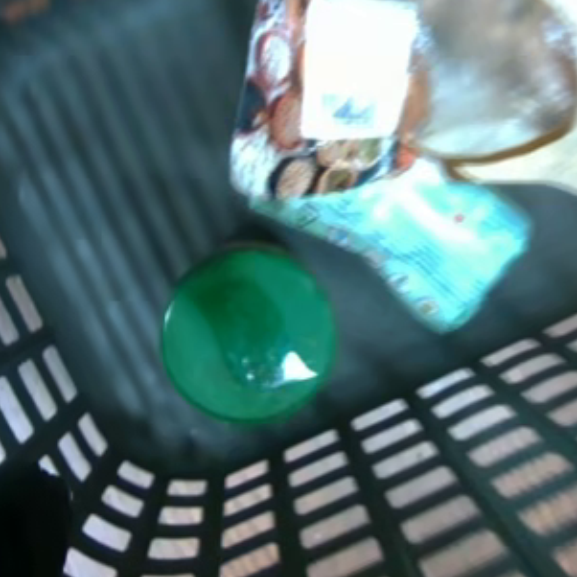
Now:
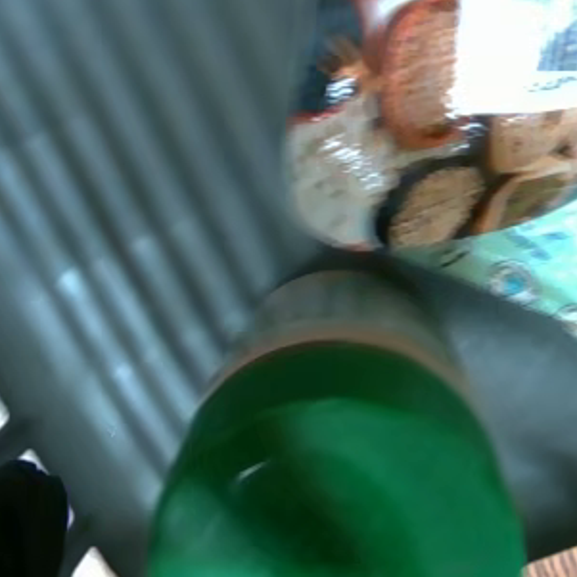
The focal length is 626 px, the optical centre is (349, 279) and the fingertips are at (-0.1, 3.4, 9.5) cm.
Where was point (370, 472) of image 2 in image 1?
[267, 289]
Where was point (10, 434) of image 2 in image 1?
[42, 335]
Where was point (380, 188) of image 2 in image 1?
[271, 168]
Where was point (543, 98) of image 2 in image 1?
[337, 131]
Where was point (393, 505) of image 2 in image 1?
[276, 307]
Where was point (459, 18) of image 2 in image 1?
[302, 98]
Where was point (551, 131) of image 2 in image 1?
[342, 147]
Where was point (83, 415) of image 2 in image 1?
[83, 332]
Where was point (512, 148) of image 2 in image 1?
[326, 154]
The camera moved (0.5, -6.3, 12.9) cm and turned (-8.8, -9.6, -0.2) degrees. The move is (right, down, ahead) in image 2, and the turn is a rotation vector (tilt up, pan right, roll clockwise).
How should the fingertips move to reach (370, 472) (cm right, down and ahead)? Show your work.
Match in image 1: (267, 289)
Lens distortion: small
Without the rotation = (267, 289) rotated by (8.8, 9.6, 0.2) degrees = (372, 192)
Parallax in y = 192 - 472 = -280 px
Pixels from centre = 192 - 279 = -87 px
Depth = (focal length * move down - pixels from centre * move ahead) / parallax = (626 * (-6.3) - (-87) * 12.9) / (-280) = (-3943.8 - (-1122.3)) / (-280) = -2821.5 / (-280) = 10.1 cm
Right of the camera = (x - centre x) * depth / focal length = (370 - 349) * 10.1 / 626 = 0.3 cm
Down from the camera = (y - centre y) * depth / focal length = (472 - 279) * 10.1 / 626 = 3.1 cm
From the fingertips = (right, down, depth) - fingertips = (0.3, 3.1, 10.1) - (-0.1, 3.4, 9.5) = (0.4, -0.3, 0.6) cm
Between the fingers? maybe
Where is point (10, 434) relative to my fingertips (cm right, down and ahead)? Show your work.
Match in image 1: (42, 335)
Lens distortion: small
Without the rotation = (42, 335) rotated by (8.8, 9.6, 0.2) degrees = (164, 237)
Parallax in y = 237 - 434 = -197 px
Pixels from centre = 237 - 279 = -42 px
Depth = (focal length * move down - pixels from centre * move ahead) / parallax = (626 * (-6.3) - (-42) * 12.9) / (-197) = (-3943.8 - (-541.8)) / (-197) = -3402 / (-197) = 17.3 cm
Right of the camera = (x - centre x) * depth / focal length = (10 - 349) * 17.3 / 626 = -9.4 cm
Down from the camera = (y - centre y) * depth / focal length = (434 - 279) * 17.3 / 626 = 4.3 cm
From the fingertips = (right, down, depth) - fingertips = (-9.4, 4.3, 17.3) - (-0.1, 3.4, 9.5) = (-9.3, 0.9, 7.8) cm
Between the fingers? no
